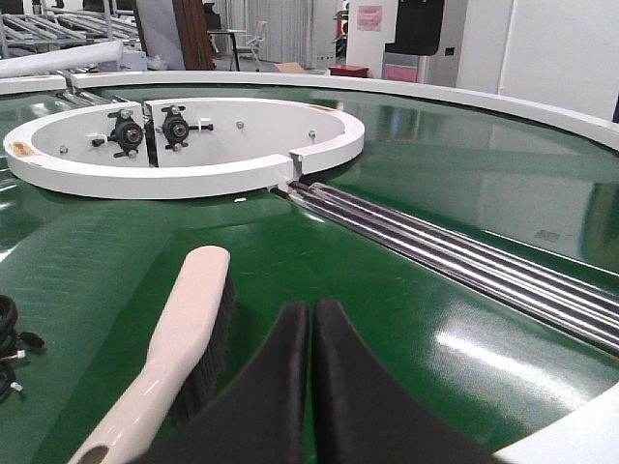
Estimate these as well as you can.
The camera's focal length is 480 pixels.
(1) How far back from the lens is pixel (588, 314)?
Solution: approx. 42.7 centimetres
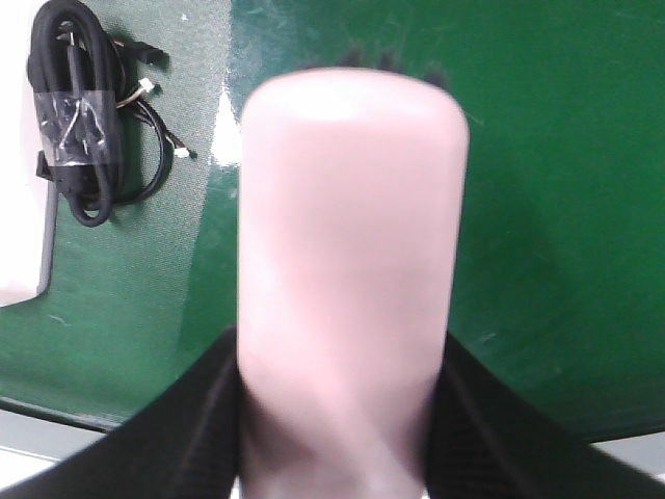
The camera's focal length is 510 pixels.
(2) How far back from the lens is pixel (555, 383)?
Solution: approx. 28.1 centimetres
